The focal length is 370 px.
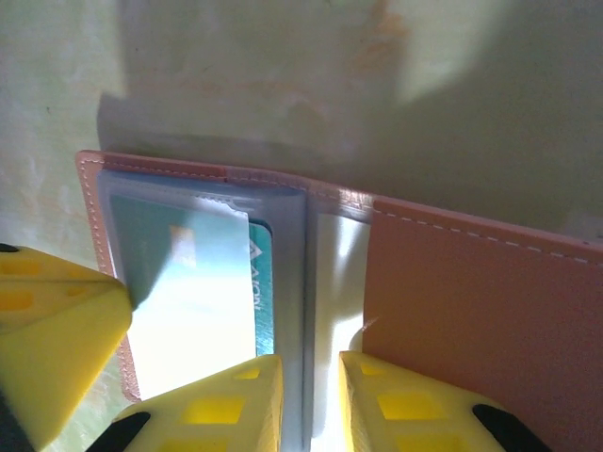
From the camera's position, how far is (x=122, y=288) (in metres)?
0.110

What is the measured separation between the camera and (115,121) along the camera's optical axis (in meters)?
0.113

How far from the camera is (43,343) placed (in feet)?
0.277

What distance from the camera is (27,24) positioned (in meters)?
0.117

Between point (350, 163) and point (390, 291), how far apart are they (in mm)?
30

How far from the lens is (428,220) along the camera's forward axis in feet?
0.230

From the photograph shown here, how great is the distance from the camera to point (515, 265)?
67 mm

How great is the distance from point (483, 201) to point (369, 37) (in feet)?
0.130

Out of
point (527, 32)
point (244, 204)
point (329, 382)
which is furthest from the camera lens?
point (329, 382)

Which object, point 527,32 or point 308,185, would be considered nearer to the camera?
point 527,32

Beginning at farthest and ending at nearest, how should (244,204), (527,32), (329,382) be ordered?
(329,382), (244,204), (527,32)

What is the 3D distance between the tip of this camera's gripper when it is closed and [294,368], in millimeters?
9

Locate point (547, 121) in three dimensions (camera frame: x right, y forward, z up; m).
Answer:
(0.043, 0.064, 0.018)

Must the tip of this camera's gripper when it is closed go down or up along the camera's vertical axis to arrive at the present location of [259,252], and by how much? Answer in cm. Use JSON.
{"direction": "up", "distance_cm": 3.1}

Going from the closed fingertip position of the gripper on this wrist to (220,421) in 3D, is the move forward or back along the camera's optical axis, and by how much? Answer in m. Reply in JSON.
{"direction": "back", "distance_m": 0.021}

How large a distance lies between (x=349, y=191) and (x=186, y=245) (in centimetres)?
4.4

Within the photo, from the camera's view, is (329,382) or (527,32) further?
(329,382)

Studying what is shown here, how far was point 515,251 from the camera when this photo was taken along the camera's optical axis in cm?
6.6

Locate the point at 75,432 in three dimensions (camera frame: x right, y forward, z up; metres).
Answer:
(-0.138, 0.220, -0.125)

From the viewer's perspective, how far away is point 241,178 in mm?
93

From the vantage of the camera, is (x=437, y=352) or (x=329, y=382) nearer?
(x=437, y=352)

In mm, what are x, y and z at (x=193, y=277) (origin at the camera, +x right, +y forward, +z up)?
(-29, 97, -13)

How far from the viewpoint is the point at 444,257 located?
7.1 centimetres

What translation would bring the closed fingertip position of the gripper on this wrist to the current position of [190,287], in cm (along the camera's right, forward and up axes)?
(-3.2, 0.6, 2.0)

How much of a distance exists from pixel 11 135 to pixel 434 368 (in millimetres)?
170

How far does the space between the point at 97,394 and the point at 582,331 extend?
20.9 centimetres
